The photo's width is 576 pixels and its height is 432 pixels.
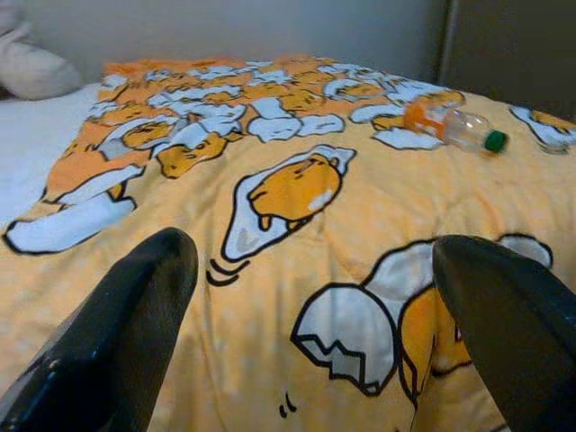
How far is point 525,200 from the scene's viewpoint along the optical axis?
1.454 feet

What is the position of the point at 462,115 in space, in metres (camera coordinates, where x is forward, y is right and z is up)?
(0.559, 0.268, 0.152)

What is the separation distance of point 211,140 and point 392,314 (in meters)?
0.430

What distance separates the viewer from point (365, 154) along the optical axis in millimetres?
544

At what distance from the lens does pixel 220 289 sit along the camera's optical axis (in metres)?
0.335

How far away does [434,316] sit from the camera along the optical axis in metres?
0.348

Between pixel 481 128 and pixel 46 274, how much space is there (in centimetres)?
57.5

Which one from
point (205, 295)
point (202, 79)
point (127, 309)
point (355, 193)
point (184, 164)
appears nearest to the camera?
point (127, 309)

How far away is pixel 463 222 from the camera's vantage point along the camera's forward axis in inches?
16.00

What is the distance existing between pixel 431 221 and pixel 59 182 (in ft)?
1.763

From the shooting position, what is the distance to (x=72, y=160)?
62.4 cm

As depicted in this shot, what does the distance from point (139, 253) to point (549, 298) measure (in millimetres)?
83

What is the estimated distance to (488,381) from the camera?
82mm

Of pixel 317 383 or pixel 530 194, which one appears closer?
pixel 317 383

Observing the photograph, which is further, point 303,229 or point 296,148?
point 296,148

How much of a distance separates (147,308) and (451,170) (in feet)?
1.613

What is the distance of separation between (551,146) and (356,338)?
1.488ft

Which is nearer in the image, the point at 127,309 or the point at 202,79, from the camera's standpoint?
the point at 127,309

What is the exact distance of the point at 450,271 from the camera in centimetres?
9.7

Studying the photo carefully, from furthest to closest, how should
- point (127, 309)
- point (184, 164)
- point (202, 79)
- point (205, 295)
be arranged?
1. point (202, 79)
2. point (184, 164)
3. point (205, 295)
4. point (127, 309)

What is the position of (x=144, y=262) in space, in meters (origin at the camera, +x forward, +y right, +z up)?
(0.077, -0.031, -0.010)

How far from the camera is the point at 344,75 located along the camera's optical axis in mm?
1021

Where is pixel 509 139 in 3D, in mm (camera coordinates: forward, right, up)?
(563, 345, 116)
